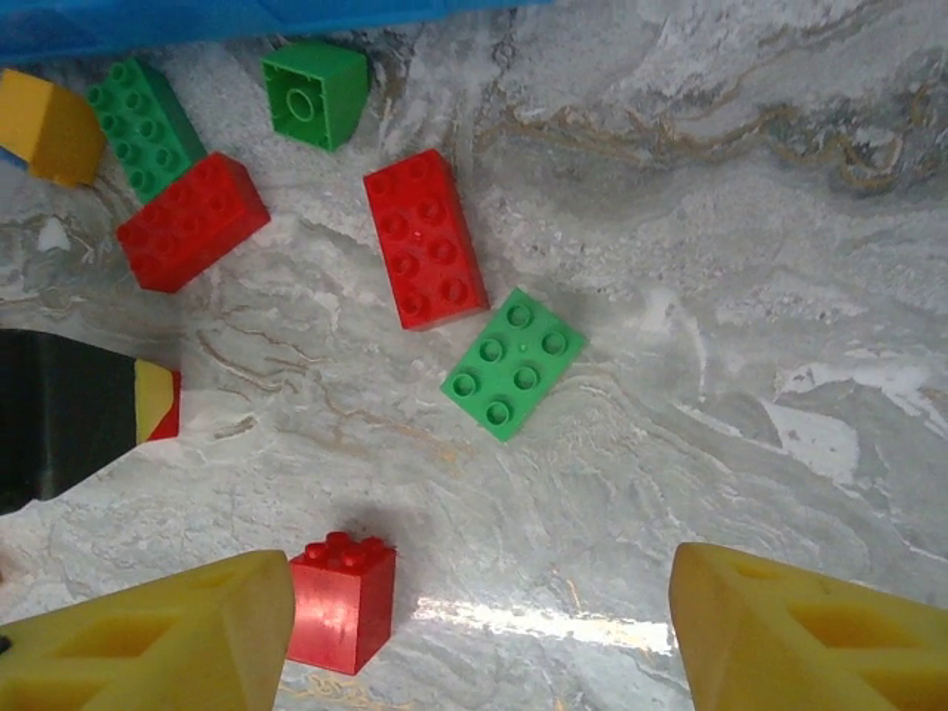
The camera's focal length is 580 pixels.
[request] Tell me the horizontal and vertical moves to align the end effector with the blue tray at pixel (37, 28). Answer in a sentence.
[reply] Relative to where the gripper currently aims, the blue tray at pixel (37, 28) lies 7.3 inches left and 3.7 inches up.
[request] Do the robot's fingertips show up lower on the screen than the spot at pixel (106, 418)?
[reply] Yes.
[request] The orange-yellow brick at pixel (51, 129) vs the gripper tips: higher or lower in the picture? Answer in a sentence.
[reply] The orange-yellow brick at pixel (51, 129) is higher in the picture.
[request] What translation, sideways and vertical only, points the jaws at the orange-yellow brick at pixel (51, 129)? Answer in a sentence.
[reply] Centering the claw on the orange-yellow brick at pixel (51, 129) means moving it 7.7 inches left and 2.1 inches up.
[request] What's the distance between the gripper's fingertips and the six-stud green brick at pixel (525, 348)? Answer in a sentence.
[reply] Distance from the claw tips to the six-stud green brick at pixel (525, 348) is estimated at 4.8 inches.
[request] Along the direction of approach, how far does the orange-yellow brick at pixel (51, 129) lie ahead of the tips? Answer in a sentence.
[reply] The forward offset of the orange-yellow brick at pixel (51, 129) from the gripper's fingertips along the approach axis is 8.4 inches.
